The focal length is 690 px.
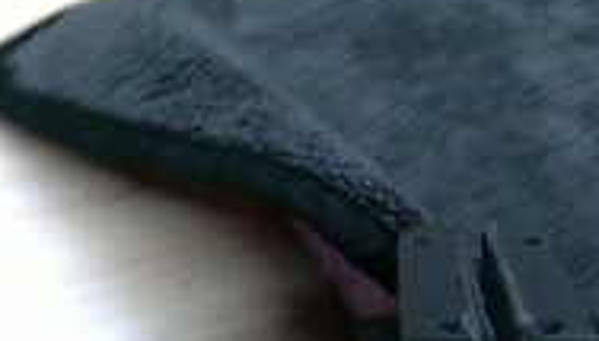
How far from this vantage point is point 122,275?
0.496 ft

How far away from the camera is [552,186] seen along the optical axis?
19.0 centimetres

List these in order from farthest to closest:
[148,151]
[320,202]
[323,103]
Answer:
[323,103] → [148,151] → [320,202]

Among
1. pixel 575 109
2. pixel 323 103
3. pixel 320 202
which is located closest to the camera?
pixel 320 202

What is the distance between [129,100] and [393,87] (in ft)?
0.254

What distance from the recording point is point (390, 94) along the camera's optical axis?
0.203 meters

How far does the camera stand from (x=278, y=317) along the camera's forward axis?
152 millimetres

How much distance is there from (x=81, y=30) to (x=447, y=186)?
0.101 m

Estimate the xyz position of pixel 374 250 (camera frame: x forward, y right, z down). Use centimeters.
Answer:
(13.0, 1.4, 1.5)

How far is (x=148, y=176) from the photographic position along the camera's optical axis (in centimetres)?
16.9

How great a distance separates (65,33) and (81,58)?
0.038 feet

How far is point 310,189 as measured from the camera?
0.138 m

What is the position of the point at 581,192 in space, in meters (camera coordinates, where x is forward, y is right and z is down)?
(0.191, 0.082, 0.006)

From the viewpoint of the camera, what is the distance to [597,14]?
0.840ft

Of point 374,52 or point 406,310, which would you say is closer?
point 406,310

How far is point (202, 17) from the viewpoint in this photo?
19.9 cm

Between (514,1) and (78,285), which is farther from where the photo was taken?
(514,1)

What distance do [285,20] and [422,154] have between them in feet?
0.194

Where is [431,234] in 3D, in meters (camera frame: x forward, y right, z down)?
(0.109, 0.021, 0.010)

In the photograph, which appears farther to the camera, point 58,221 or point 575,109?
point 575,109

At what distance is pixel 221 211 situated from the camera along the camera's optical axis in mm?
167

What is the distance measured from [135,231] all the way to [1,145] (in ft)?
0.119
